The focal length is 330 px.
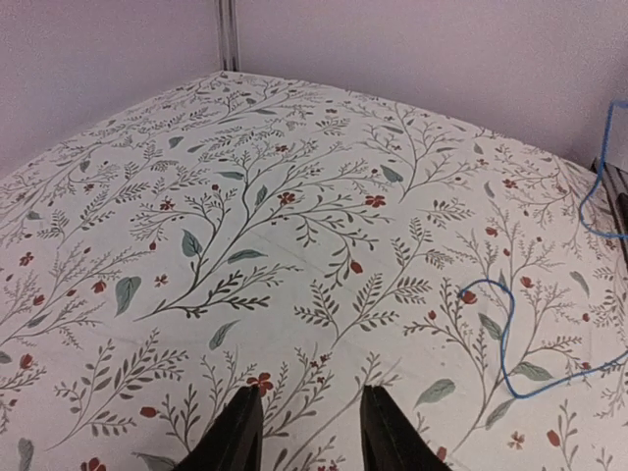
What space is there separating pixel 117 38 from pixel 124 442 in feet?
1.856

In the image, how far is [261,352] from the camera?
0.176 m

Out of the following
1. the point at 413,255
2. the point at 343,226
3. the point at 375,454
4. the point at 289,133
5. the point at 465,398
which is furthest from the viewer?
the point at 289,133

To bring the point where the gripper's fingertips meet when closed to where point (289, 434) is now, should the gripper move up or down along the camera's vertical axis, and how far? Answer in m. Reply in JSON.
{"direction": "down", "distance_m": 0.046}

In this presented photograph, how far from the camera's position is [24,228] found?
0.818 feet

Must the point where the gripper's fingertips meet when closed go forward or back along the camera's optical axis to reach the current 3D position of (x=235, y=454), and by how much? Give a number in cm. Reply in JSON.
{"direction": "back", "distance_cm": 3.4}

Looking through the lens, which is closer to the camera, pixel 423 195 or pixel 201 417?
pixel 201 417

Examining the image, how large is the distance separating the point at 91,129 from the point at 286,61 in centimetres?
38.2

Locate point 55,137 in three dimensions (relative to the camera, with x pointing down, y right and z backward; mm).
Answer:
(-146, -402, -407)

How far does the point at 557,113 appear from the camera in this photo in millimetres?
391

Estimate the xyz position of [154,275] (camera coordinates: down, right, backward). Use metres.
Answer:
(0.031, -0.109, -0.215)

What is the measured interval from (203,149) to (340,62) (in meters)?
0.334

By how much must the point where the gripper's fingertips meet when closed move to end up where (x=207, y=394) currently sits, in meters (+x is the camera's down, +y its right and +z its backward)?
(0.034, -0.054, -0.061)

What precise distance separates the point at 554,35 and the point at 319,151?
1.277 ft

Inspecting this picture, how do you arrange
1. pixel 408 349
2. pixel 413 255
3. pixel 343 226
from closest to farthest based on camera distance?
1. pixel 408 349
2. pixel 413 255
3. pixel 343 226

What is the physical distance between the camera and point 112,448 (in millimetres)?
125

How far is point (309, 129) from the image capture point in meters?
0.388

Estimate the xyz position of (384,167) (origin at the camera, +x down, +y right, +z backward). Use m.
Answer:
(-0.063, 0.073, -0.324)

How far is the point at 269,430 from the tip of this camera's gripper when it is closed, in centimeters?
7.0

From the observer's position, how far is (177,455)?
0.421 ft

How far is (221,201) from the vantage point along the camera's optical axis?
0.279m

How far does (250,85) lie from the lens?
524 mm

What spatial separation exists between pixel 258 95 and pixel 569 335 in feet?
1.615

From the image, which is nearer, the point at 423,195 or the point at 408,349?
the point at 408,349

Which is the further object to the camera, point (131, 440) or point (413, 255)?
point (413, 255)

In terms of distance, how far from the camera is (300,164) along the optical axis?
326mm

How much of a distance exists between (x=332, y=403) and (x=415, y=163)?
25.8 centimetres
